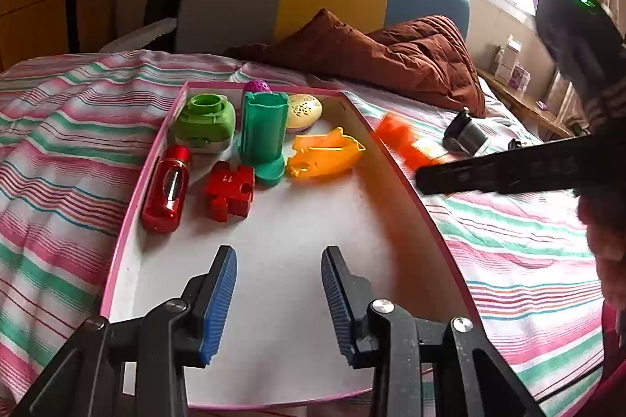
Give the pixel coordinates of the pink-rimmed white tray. (284, 224)
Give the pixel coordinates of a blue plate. There isn't a blue plate in this view.
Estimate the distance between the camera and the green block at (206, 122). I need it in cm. Roughly 21.2 cm from the viewpoint.
